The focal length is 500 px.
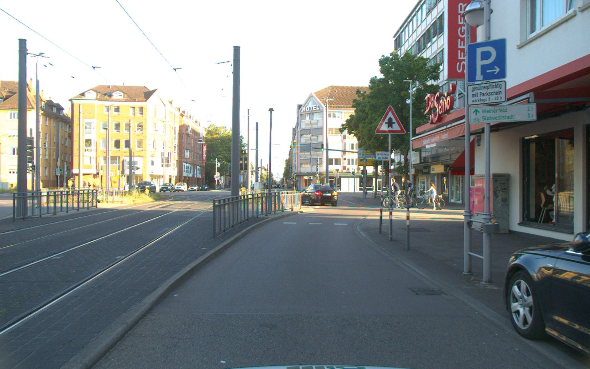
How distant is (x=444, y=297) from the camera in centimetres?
694

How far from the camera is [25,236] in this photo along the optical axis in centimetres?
1343

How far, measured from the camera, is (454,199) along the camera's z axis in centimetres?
4128

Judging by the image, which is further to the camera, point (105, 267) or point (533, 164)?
point (533, 164)

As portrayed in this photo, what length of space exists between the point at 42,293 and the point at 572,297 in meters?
6.21

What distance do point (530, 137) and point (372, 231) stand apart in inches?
211

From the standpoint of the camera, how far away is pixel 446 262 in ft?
31.8

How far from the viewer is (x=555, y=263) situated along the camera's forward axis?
15.0 ft

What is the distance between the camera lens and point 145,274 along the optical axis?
7.84 meters

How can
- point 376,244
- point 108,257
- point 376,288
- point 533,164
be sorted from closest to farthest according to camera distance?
point 376,288 < point 108,257 < point 376,244 < point 533,164

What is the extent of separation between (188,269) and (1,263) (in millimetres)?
3386

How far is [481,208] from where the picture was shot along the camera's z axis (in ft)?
51.7

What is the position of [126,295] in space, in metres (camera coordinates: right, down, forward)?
(-2.23, 1.39, 6.36)

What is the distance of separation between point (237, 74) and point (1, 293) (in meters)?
14.1

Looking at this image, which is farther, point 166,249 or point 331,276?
point 166,249

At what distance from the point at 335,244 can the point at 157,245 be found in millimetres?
4459

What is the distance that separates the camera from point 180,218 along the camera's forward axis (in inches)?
795

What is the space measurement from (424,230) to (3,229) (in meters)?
13.1

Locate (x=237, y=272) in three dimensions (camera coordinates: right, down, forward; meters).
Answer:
(-1.10, 1.53, 8.74)

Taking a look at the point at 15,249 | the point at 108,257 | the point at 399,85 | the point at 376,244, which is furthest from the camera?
the point at 399,85

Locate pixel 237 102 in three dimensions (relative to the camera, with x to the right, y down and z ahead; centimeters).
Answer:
(-244, -296, 1947)

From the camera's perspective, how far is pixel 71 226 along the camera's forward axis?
1654cm

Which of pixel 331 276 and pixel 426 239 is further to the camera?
pixel 426 239
